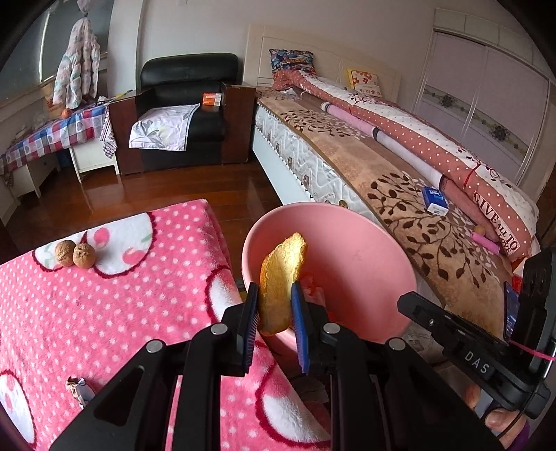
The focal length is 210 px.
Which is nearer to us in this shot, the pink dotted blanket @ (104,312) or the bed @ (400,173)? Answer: That's the pink dotted blanket.
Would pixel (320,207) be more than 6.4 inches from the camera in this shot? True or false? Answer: true
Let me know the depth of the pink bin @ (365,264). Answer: About 331 millimeters.
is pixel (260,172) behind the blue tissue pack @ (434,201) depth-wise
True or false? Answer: true
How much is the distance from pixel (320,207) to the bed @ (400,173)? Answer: Close to 356 millimeters.
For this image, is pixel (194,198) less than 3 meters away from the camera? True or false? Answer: true
